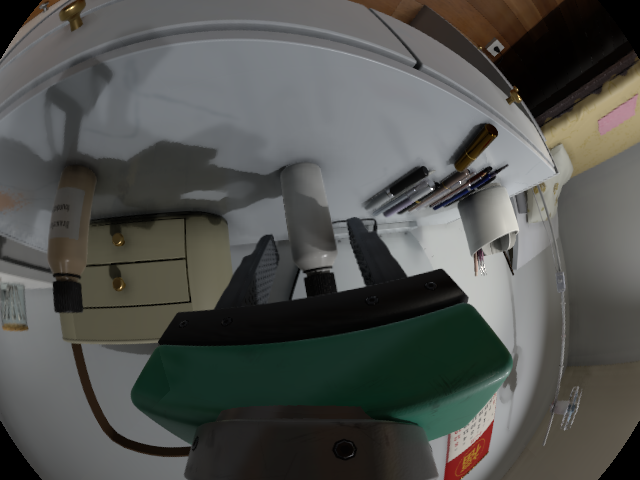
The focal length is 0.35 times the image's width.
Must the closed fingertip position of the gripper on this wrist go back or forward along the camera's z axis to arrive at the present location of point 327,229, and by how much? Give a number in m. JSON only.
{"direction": "back", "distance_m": 0.020}

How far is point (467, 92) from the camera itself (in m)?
0.119

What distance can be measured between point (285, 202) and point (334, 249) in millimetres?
54

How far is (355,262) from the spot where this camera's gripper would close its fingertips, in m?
0.267

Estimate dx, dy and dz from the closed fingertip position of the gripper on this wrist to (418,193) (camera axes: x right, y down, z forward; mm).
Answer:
(137, -61, 83)

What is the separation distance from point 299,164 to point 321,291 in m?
0.101

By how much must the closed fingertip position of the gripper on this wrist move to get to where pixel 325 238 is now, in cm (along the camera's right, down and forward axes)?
(1.1, 0.0, -2.4)

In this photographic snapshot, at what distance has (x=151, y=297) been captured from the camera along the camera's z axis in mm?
172

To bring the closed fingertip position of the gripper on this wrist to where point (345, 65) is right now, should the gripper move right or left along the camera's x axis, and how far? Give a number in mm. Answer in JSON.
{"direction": "right", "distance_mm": 20}

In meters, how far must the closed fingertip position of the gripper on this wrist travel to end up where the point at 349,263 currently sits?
0.259

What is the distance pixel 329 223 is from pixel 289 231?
0.103ft

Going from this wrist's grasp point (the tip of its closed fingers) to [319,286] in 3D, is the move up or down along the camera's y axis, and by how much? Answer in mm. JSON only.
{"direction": "down", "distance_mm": 34}

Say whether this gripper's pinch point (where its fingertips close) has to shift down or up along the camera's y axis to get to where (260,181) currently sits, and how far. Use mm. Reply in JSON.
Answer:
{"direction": "up", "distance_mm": 53}

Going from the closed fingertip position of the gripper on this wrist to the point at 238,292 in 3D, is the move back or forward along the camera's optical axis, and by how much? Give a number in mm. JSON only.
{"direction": "back", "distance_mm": 80}

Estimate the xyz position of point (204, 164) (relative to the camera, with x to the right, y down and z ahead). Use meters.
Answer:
(-0.087, -0.057, 0.145)

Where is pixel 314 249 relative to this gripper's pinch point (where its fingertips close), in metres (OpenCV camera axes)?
(0.003, 0.007, -0.029)

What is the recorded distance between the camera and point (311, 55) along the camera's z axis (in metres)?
0.078

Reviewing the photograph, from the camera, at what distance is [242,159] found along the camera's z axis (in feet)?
0.500

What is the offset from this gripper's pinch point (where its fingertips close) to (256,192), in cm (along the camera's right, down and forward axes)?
(-5.7, -4.7, 2.6)

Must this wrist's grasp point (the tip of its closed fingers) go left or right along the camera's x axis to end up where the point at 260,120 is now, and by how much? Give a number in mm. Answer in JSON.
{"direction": "left", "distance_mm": 29}
